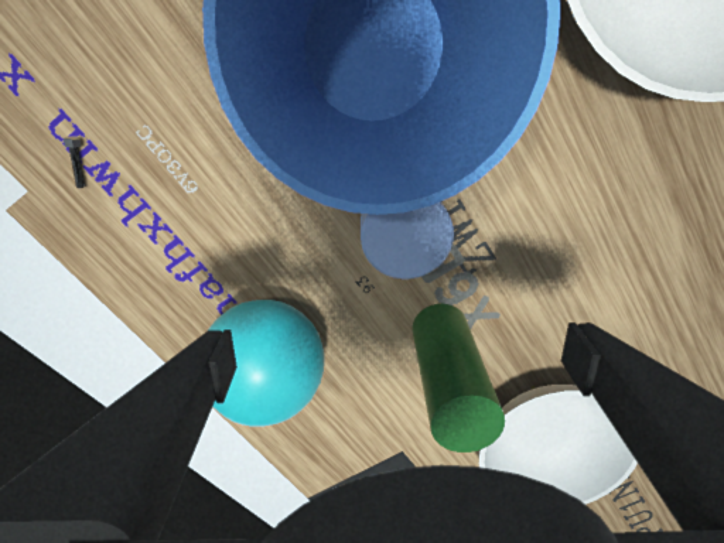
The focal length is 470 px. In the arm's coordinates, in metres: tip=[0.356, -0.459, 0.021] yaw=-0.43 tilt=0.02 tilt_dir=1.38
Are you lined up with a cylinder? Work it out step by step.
Cylinder: pixel (407, 241)
Spot straight below the gripper: (388, 265)
Gap right in the image ≈ 0.007 m
Gap up in the image ≈ 0.011 m
Image right, in the arm's axes = (cos(yaw), sin(yaw)) = (cos(-0.43), sin(-0.43)) = (0.909, -0.417)
Image up, in the arm's axes = (-sin(yaw), cos(yaw)) = (0.417, 0.909)
Move = gap right * image right + gap up * image up = 0.007 * (0.909, -0.417) + 0.011 * (0.417, 0.909) = (0.011, 0.007) m
Target = tip + move = (0.356, -0.459) + (0.011, 0.007) = (0.367, -0.452) m
Length of the move = sqrt(0.011^2 + 0.007^2) = 0.013 m
Lined up (within 0.02 m)? 0.013 < 0.02, so yes
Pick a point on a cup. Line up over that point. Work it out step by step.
Cup: pixel (379, 91)
Spot straight below the gripper: (388, 265)
Gap right in the image ≈ -0.002 m
Gap up in the image ≈ 0.063 m
Image right, in the arm's axes = (cos(yaw), sin(yaw)) = (cos(-0.43), sin(-0.43)) = (0.909, -0.417)
Image up, in the arm's axes = (-sin(yaw), cos(yaw)) = (0.417, 0.909)
Move = gap right * image right + gap up * image up = -0.002 * (0.909, -0.417) + 0.063 * (0.417, 0.909) = (0.024, 0.058) m
Target = tip + move = (0.356, -0.459) + (0.024, 0.058) = (0.380, -0.401) m
Length of the move = sqrt(0.024^2 + 0.058^2) = 0.063 m
Lined up before moving (within 0.02 m)? 0.063 >= 0.02, so no
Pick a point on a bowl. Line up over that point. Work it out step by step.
Bowl: pixel (560, 443)
Spot straight below the gripper: (388, 265)
Gap right in the image ≈ 0.106 m
Gap up in the image ≈ -0.138 m
Image right, in the arm's axes = (cos(yaw), sin(yaw)) = (cos(-0.43), sin(-0.43)) = (0.909, -0.417)
Image up, in the arm's axes = (-sin(yaw), cos(yaw)) = (0.417, 0.909)
Move = gap right * image right + gap up * image up = 0.106 * (0.909, -0.417) + (-0.138) * (0.417, 0.909) = (0.039, -0.170) m
Target = tip + move = (0.356, -0.459) + (0.039, -0.170) = (0.395, -0.629) m
Length of the move = sqrt(0.039^2 + (-0.170)^2) = 0.174 m
Lined up before moving (within 0.02 m)? 0.174 >= 0.02, so no
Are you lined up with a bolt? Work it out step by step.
Bolt: pixel (75, 159)
Spot straight below the gripper: (388, 265)
Gap right in the image ≈ -0.138 m
Gap up in the image ≈ 0.038 m
Image right, in the arm's axes = (cos(yaw), sin(yaw)) = (cos(-0.43), sin(-0.43)) = (0.909, -0.417)
Image up, in the arm's axes = (-sin(yaw), cos(yaw)) = (0.417, 0.909)
Move = gap right * image right + gap up * image up = -0.138 * (0.909, -0.417) + 0.038 * (0.417, 0.909) = (-0.110, 0.092) m
Target = tip + move = (0.356, -0.459) + (-0.110, 0.092) = (0.246, -0.367) m
Length of the move = sqrt((-0.110)^2 + 0.092^2) = 0.143 m
Lined up (within 0.02 m)? 0.143 >= 0.02, so no
